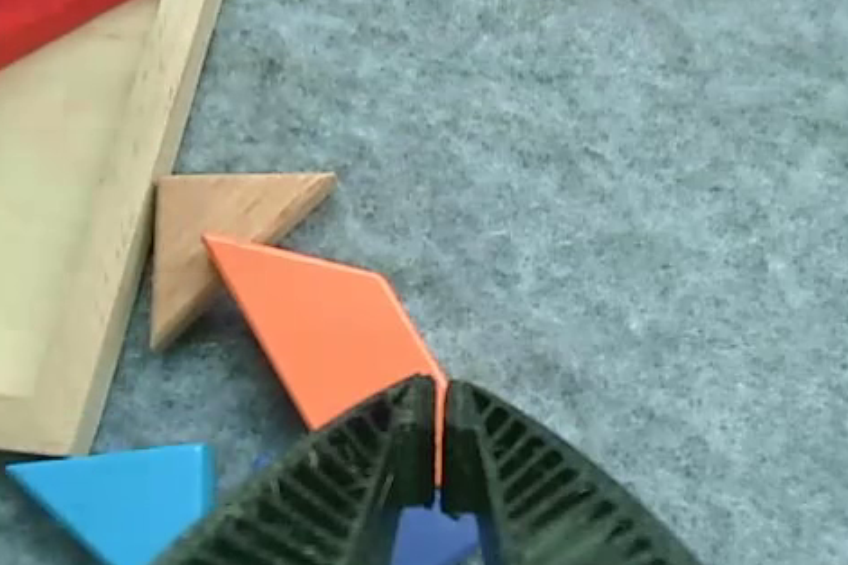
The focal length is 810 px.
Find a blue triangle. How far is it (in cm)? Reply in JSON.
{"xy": [125, 499], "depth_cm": 14.0}
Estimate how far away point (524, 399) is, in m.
0.159
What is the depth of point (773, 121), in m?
0.185
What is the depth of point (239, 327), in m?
0.162
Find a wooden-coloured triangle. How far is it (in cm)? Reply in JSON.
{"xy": [193, 208], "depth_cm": 16.0}
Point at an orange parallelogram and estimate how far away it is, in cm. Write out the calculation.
Location: (323, 324)
Edges: (282, 380), (403, 307)
Size in pixels = √((403 − 282)² + (380 − 307)²) = 141 px
Actual size ≈ 2.5 cm
Depth = focal length × actual size / size in pixels = 810 × 2.5 / 141 = 14.4 cm
